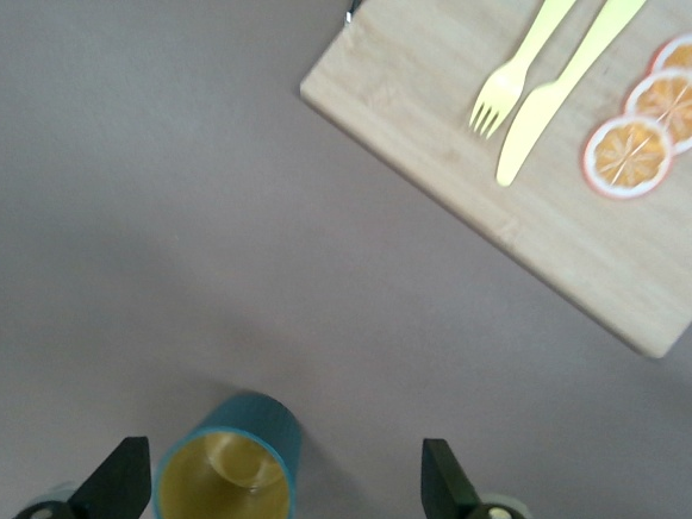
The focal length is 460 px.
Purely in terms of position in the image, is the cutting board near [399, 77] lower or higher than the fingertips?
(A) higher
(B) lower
A

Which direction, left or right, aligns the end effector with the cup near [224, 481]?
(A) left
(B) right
A

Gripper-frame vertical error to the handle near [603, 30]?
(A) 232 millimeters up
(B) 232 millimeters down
A

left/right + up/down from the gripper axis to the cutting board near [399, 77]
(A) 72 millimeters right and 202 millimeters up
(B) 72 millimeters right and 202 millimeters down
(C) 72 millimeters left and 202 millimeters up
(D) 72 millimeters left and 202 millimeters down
A

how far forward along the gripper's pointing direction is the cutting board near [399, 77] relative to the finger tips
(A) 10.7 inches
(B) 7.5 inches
B

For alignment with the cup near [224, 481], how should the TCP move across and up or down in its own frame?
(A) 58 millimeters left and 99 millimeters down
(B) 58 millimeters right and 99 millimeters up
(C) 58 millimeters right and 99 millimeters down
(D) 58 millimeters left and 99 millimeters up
A

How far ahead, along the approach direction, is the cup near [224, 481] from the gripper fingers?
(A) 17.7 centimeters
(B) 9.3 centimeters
A

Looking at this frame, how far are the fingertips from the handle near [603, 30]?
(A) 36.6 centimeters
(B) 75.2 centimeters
A

